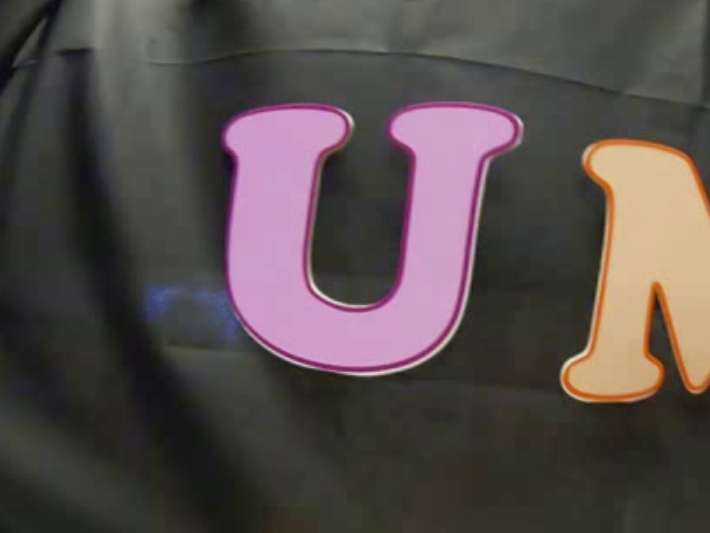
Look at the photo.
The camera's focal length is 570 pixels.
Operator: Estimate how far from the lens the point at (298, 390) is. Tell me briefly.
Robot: 548 millimeters.
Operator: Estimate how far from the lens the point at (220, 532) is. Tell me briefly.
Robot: 566 millimeters.
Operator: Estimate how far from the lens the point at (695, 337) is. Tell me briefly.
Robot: 459 millimeters.
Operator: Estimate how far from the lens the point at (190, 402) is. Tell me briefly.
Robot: 578 millimeters.
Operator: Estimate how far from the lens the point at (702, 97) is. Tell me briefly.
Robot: 487 millimeters.
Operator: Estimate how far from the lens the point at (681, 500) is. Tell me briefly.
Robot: 443 millimeters.
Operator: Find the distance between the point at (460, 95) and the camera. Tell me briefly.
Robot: Estimated at 527 millimeters.
